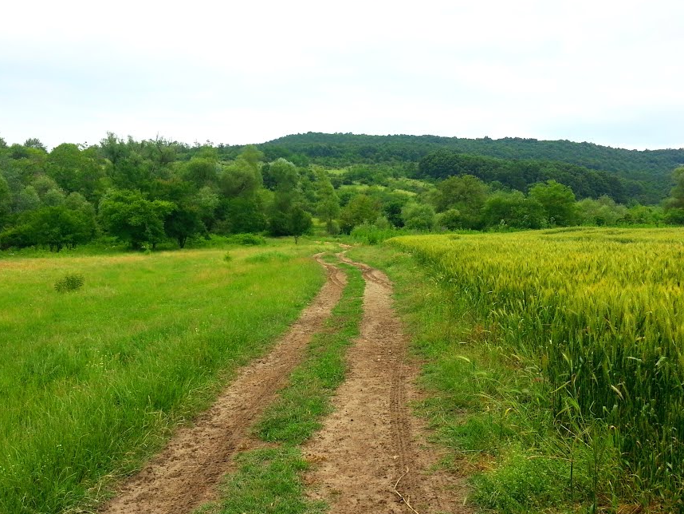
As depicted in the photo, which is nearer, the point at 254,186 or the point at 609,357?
the point at 609,357

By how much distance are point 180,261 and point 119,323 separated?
19887 millimetres

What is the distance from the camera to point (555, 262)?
10.4m

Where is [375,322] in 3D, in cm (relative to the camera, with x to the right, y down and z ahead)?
(87, 172, 1136)

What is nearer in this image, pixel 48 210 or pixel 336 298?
pixel 336 298

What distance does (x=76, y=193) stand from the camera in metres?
65.9

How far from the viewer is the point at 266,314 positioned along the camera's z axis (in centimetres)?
1169

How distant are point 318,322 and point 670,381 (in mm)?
8548

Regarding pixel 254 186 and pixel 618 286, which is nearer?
pixel 618 286

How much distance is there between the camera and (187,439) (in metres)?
5.28

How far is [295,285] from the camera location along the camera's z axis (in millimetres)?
17114

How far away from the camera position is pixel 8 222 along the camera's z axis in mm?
50254

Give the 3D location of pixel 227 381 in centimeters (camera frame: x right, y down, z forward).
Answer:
(-194, 210, 727)

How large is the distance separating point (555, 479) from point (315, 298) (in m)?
11.6

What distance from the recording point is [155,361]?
24.1ft

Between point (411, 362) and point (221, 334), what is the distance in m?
4.06

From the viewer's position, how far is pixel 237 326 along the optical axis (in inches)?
397

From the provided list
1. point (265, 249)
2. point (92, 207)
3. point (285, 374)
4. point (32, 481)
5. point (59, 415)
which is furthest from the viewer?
point (92, 207)

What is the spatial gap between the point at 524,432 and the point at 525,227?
7592 centimetres

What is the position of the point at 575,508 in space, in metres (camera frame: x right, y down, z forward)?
(1.91, 2.06, 3.62)

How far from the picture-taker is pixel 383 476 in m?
4.39

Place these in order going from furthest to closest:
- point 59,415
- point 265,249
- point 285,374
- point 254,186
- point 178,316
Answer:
point 254,186 → point 265,249 → point 178,316 → point 285,374 → point 59,415

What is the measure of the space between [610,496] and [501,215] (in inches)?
3054
